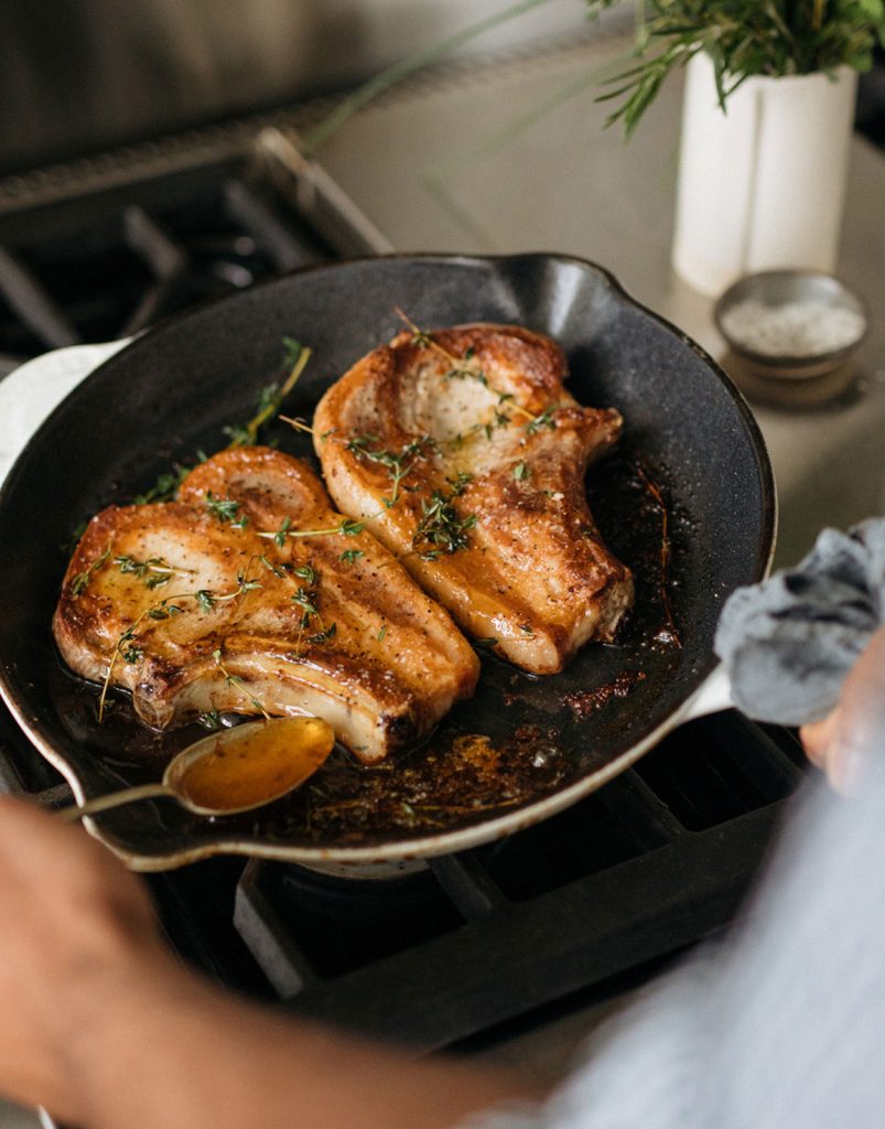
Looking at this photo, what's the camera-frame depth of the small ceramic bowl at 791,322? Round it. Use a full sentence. Looking through the camera, the small ceramic bowl at 791,322 is about 38 in away.
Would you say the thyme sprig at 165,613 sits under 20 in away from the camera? Nope.
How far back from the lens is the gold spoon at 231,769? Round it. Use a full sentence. The distance between the camera and the gold spoon at 231,769 comes out to 29 in.
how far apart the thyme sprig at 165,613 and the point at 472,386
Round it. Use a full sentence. As the crow flies, the thyme sprig at 165,613 to the point at 472,386 is 7 in.
